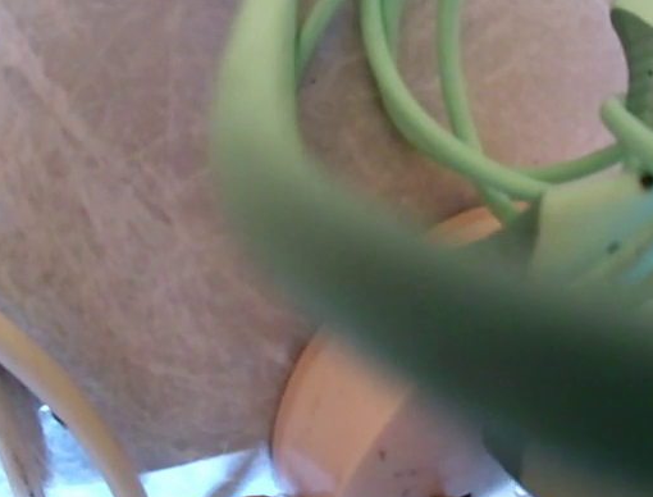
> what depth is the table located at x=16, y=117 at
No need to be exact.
Estimated at 6 cm.
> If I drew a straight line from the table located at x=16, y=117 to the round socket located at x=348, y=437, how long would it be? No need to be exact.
My estimate is 7 cm.
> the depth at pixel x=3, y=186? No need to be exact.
Maybe 7 cm.
